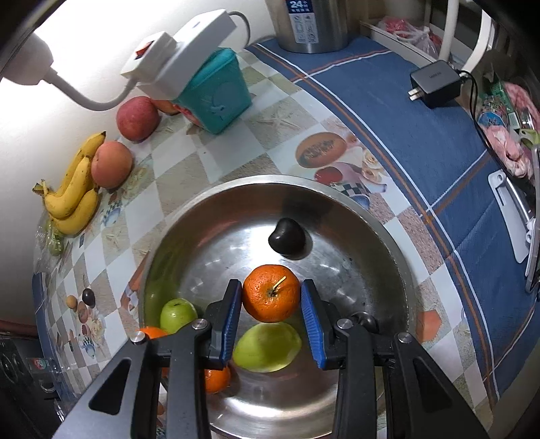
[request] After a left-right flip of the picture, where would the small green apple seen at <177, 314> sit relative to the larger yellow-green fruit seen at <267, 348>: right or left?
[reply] Right.
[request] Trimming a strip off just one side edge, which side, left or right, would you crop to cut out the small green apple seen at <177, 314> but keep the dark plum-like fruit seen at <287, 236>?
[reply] Left.
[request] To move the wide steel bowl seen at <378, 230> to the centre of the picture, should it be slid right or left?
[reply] Left.
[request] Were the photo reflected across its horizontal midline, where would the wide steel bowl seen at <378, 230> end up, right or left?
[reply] Right.
